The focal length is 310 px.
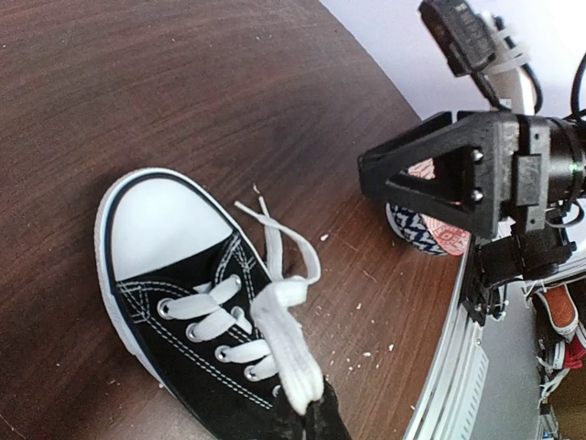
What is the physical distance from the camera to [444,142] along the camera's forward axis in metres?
0.135

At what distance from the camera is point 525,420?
408 millimetres

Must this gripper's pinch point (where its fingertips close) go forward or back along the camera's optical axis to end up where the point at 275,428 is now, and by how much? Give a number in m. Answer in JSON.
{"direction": "back", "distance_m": 0.030}

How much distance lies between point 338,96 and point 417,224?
7.36 inches

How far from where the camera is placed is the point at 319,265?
225mm

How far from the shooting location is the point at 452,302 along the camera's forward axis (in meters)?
0.346

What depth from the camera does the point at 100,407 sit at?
0.384 ft

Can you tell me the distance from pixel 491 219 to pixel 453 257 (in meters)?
0.276

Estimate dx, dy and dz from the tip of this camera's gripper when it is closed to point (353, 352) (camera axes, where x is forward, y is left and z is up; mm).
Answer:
(136, -41, -45)

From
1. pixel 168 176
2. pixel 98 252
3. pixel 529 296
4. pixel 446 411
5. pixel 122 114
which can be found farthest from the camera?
pixel 529 296

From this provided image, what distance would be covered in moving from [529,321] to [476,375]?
0.359 metres

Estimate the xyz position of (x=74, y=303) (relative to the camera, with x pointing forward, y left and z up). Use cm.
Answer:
(12.8, 11.8, -3.9)

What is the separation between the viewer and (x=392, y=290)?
0.282m

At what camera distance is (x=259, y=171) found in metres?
0.235

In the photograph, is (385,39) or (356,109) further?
(385,39)

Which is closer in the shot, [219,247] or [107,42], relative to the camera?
[219,247]

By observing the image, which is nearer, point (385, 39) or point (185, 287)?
point (185, 287)

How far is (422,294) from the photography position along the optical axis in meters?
0.312

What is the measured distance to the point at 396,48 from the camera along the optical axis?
47.2cm

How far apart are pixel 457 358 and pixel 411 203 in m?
0.264

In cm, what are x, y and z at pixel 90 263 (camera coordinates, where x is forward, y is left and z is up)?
(14.1, 11.5, -1.9)

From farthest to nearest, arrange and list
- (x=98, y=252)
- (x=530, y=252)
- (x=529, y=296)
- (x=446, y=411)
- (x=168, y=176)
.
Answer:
(x=529, y=296) → (x=530, y=252) → (x=446, y=411) → (x=168, y=176) → (x=98, y=252)

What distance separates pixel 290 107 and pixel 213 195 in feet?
0.442

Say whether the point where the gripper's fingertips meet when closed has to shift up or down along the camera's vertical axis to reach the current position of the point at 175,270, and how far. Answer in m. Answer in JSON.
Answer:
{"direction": "up", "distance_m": 0.034}

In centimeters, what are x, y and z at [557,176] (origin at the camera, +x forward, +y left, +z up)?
(13.8, -15.3, 3.1)

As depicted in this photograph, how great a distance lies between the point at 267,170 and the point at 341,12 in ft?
1.431

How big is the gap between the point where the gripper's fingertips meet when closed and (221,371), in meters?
0.055
